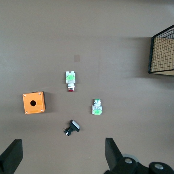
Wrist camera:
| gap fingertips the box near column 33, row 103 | 398 millimeters. |
